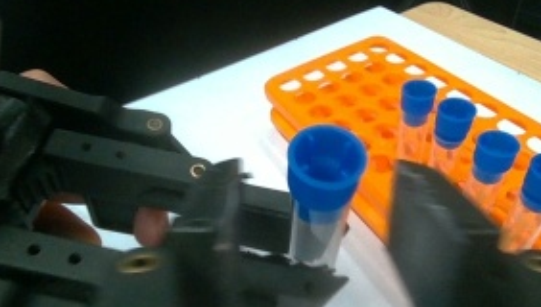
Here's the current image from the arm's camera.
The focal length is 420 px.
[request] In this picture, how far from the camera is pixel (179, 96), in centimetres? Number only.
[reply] 43.4
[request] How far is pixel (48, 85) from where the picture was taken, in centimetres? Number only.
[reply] 12.9
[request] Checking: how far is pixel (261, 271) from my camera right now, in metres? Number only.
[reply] 0.107
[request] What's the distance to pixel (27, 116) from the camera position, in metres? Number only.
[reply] 0.120
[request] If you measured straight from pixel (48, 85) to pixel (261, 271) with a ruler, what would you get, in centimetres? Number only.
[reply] 8.6
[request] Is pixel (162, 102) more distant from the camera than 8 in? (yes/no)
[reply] yes
